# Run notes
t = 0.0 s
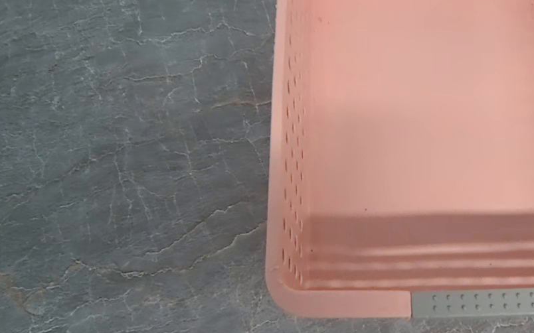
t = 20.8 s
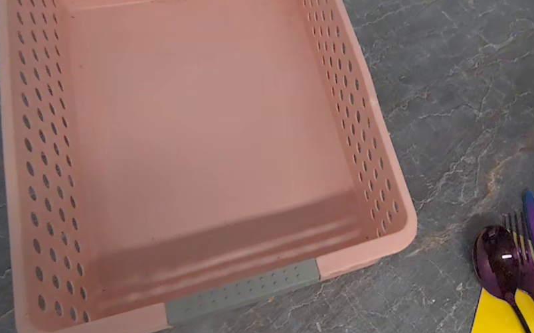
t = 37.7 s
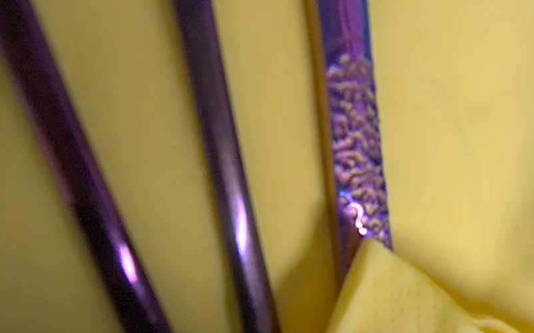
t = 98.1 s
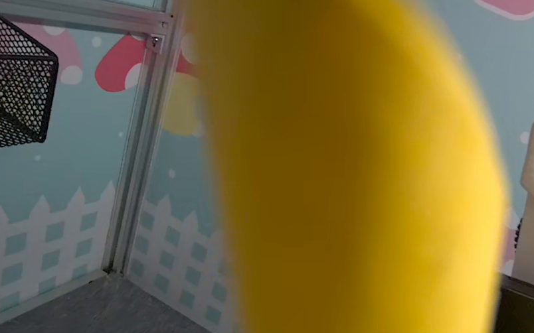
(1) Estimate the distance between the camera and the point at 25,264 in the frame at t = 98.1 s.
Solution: 78.3 cm
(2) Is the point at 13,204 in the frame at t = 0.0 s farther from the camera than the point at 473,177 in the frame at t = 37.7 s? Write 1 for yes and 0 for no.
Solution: 1
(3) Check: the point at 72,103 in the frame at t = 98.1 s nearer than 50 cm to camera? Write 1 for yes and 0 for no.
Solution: 0
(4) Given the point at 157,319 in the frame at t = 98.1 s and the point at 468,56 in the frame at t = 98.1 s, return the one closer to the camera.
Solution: The point at 468,56 in the frame at t = 98.1 s
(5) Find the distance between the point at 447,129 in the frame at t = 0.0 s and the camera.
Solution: 30.2 cm
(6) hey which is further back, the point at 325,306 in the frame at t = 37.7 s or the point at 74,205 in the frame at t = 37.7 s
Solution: The point at 325,306 in the frame at t = 37.7 s
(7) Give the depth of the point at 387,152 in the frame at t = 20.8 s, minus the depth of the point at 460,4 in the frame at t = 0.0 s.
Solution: -7.0 cm
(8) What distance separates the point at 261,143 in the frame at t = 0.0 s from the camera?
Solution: 32.8 cm
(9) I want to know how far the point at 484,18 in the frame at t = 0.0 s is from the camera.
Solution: 33.4 cm
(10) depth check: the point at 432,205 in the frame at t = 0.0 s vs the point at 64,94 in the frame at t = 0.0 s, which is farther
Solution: The point at 64,94 in the frame at t = 0.0 s
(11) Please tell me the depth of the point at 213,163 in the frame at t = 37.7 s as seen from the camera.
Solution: 6.7 cm
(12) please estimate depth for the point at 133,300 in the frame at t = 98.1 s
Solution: 83.7 cm
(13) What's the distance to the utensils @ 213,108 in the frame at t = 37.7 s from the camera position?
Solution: 6.5 cm
